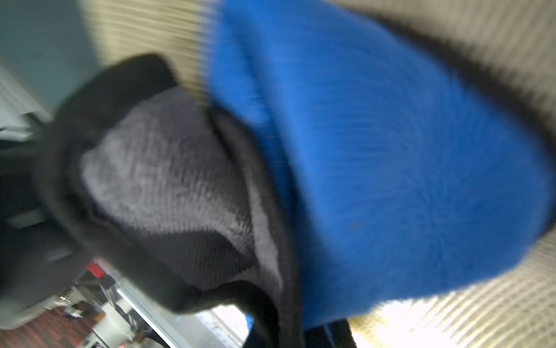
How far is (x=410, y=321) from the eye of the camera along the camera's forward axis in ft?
0.300

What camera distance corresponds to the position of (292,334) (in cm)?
6.2

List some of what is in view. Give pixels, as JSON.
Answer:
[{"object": "cloth", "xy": [375, 150]}]

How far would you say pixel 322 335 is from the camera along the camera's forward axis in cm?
7.0

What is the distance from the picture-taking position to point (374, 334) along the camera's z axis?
107 mm

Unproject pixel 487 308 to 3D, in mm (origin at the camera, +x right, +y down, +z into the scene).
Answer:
(78, 47, 73)

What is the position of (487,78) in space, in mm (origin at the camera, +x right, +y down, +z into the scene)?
(60, -25, 56)

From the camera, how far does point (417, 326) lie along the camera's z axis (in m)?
0.090

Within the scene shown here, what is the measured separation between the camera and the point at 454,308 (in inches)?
3.06

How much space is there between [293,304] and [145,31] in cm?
12.3

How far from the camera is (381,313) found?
0.320 ft

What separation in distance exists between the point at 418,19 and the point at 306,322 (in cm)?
9.8

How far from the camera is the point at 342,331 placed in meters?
0.073
